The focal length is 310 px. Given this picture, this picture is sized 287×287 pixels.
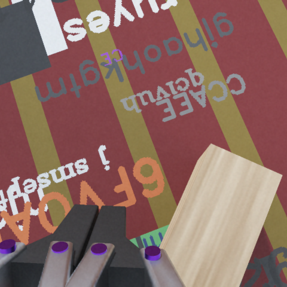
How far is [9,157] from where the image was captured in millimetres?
161

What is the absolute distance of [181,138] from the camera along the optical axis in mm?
157

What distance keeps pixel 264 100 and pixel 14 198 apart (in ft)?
0.441

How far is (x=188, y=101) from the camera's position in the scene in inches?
6.33

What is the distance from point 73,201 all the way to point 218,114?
3.32 inches

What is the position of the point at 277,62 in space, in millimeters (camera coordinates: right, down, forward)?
(70, -43, 162)

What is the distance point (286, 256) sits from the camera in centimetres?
14.4

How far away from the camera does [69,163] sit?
158 millimetres

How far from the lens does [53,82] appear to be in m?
0.167

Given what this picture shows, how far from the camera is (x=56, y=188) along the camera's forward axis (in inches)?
6.15

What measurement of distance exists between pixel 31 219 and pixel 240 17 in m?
0.151

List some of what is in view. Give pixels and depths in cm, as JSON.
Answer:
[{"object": "block", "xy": [219, 219], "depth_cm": 10.8}]

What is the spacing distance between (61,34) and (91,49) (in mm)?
19

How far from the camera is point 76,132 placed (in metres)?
0.161

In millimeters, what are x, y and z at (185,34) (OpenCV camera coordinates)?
(23, -59, 168)
